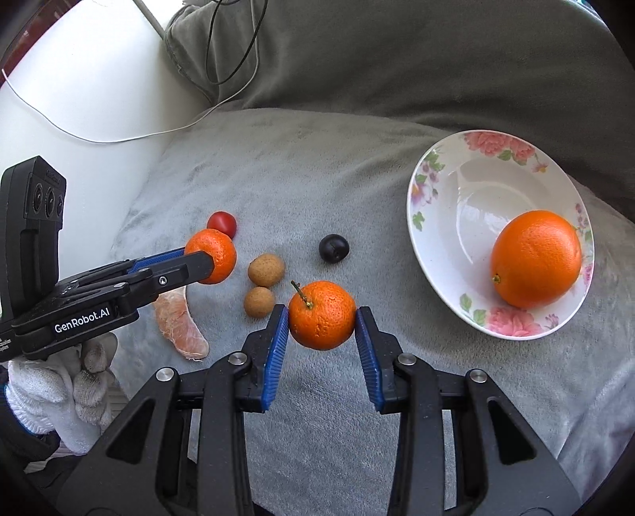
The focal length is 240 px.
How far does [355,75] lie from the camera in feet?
0.768

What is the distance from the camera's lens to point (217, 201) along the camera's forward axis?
0.871ft

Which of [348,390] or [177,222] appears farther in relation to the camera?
[177,222]

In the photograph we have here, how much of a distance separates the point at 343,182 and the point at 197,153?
9.73 inches

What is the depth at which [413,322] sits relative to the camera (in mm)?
162

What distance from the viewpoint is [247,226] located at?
23.8 centimetres

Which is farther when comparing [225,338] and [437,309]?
[225,338]

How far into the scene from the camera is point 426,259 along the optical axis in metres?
0.149

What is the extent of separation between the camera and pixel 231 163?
0.282 meters

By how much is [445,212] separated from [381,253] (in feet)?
0.202

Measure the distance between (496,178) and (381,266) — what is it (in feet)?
0.445

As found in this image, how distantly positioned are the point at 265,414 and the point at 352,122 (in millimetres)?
303

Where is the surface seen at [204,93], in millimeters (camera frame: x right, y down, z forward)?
(-227, -311, 373)

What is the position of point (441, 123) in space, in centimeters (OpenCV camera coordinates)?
(14.0, -14.6, 22.8)

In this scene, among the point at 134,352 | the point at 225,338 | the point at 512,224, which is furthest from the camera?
the point at 134,352

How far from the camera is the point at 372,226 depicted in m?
0.199

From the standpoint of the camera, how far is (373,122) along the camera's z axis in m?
0.241

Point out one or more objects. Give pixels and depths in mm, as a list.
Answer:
- stemmed mandarin (321,314): 110 mm
- flowered plate (449,206): 175 mm
